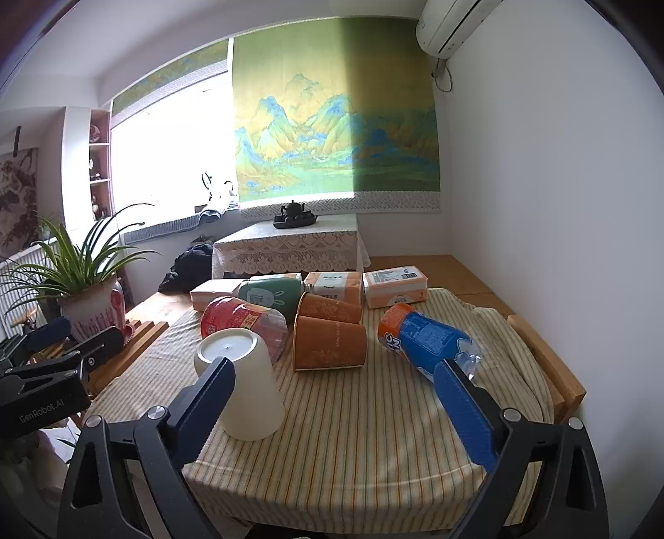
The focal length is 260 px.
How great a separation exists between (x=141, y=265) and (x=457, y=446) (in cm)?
273.8

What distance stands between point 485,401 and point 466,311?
0.392 meters

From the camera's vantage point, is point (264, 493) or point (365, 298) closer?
point (264, 493)

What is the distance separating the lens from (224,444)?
20.6cm

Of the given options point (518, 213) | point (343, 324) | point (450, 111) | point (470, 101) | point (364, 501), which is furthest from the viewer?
point (450, 111)

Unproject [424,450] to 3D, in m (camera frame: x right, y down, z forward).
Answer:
(0.083, 0.151, 0.190)

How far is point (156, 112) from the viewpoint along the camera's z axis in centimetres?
197.5

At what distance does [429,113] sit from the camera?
1.393 metres

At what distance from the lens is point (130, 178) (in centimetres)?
210.0

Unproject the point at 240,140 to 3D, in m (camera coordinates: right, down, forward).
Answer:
(-0.678, -1.076, 1.564)

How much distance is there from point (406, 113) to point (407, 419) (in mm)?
1833

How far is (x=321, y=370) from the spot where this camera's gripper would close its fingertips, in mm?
200

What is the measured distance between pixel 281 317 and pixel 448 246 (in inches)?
68.96

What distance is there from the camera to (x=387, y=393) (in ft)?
0.882

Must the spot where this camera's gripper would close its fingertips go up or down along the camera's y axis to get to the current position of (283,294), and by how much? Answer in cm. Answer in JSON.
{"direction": "up", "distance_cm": 2.5}

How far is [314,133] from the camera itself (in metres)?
1.531

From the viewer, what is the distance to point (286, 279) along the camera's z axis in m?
0.421

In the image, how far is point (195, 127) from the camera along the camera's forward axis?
207.4cm

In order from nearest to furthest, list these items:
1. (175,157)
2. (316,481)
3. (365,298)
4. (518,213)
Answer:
1. (316,481)
2. (365,298)
3. (518,213)
4. (175,157)

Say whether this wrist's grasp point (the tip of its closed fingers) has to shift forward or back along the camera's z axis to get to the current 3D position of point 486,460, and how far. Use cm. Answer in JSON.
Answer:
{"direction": "back", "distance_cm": 7.6}

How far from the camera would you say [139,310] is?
4.022 ft

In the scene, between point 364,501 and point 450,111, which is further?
point 450,111

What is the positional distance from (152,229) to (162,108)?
1653 mm

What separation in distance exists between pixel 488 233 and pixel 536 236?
422 mm

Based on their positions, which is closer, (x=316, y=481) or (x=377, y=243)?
(x=316, y=481)

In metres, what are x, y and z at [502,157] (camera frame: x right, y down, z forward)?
(0.807, -0.618, 0.907)

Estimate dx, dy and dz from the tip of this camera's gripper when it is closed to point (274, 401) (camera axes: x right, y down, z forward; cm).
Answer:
(-5.8, 7.4, 9.7)
